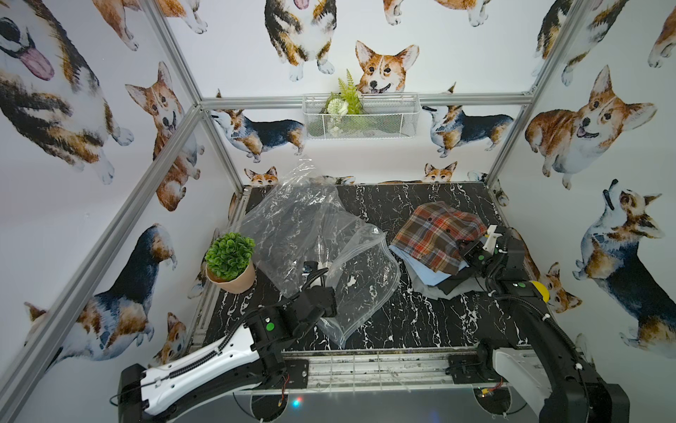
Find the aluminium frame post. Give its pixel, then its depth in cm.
(567, 25), 78.5 cm
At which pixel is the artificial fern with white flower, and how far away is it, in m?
(348, 101), 0.833 m
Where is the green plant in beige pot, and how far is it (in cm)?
(230, 267), 82.5 cm
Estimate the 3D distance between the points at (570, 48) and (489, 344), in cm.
90.5
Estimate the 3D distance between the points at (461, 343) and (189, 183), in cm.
100.8
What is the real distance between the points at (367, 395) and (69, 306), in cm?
70.5
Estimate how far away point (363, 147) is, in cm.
112.0
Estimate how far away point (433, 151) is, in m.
1.15
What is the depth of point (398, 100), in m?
0.93
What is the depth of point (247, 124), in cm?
102.0
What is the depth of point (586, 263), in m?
0.78
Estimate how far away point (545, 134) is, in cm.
93.2
